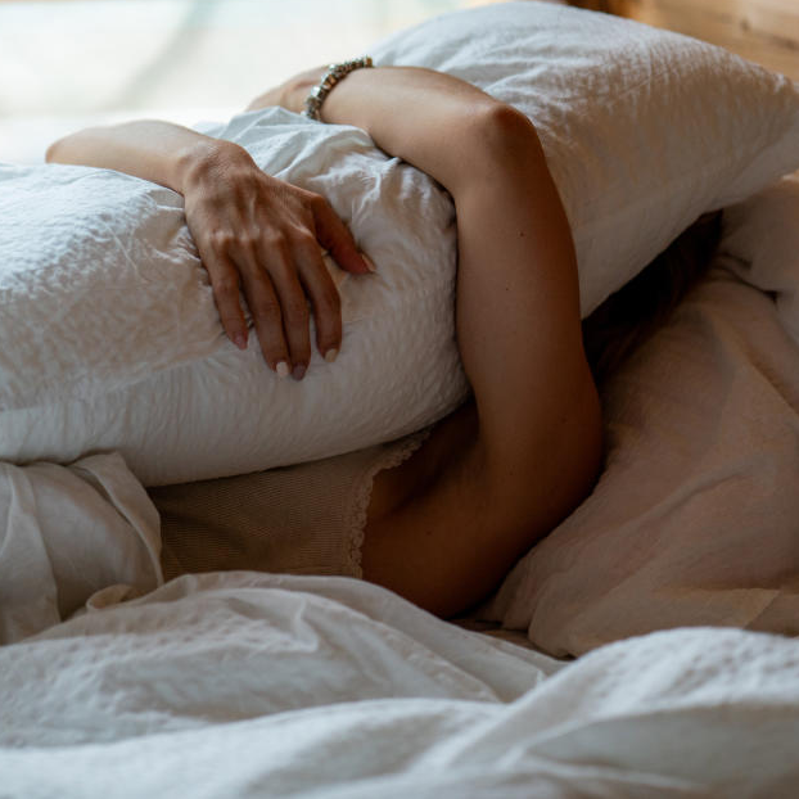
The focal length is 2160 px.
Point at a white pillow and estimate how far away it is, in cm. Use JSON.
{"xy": [134, 297], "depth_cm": 126.4}
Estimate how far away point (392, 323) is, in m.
1.340
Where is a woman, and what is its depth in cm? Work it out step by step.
Position in the image: (497, 315)
Opposite edges: (267, 94), (550, 526)
Size in pixels = sqrt((550 - 267)**2 + (526 - 94)**2) = 516 px
Real size ~ 32.6 cm
Depth = focal length * real size / size in pixels = 2160 * 32.6 / 516 = 136.5 cm
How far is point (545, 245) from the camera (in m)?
1.352
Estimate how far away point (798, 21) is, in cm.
180.6
